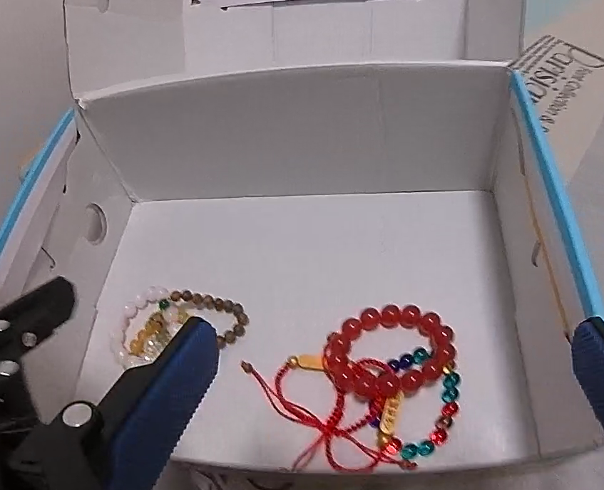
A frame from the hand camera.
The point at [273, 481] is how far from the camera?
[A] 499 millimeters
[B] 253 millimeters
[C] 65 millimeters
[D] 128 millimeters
B

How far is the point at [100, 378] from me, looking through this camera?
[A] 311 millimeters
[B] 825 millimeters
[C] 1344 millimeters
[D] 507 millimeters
A

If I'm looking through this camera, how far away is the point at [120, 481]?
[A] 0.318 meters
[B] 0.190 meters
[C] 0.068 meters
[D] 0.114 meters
C

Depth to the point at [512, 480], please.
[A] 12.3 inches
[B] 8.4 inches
B

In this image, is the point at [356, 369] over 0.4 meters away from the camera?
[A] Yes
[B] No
B

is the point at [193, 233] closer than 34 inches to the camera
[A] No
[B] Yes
B

